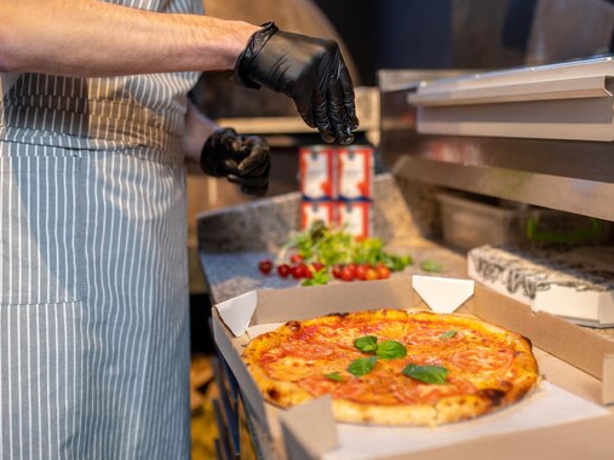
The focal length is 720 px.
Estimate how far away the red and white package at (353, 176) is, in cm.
233.8
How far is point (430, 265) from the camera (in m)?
1.93
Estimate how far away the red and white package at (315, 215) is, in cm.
238.3
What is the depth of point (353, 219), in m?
2.36
